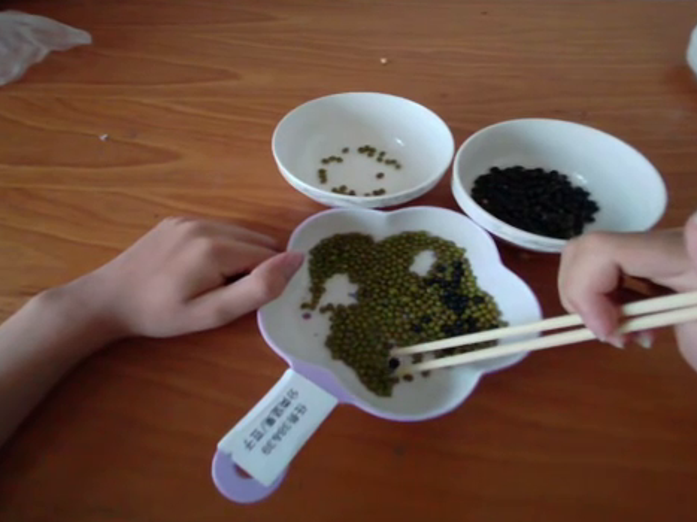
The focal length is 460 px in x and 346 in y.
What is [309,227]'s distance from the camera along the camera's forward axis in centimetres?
28.0

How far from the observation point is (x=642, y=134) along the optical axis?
14.33 inches

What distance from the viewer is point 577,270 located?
19.0 centimetres

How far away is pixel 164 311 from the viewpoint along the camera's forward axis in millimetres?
249

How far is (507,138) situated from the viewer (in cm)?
30.1

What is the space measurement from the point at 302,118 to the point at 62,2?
0.450 metres

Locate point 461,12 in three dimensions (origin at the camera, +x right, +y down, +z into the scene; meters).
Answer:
(0.122, -0.345, 0.429)

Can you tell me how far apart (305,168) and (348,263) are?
0.094 meters

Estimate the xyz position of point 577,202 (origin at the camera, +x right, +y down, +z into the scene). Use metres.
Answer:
(0.153, -0.054, 0.317)

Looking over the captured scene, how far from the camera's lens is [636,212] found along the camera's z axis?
0.904 feet

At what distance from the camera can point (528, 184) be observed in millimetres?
322

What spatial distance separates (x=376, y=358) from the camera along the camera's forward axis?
0.923ft

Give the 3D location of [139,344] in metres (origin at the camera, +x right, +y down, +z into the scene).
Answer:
(-0.122, 0.061, 0.287)

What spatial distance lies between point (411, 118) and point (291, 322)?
7.47 inches

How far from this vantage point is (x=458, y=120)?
366mm
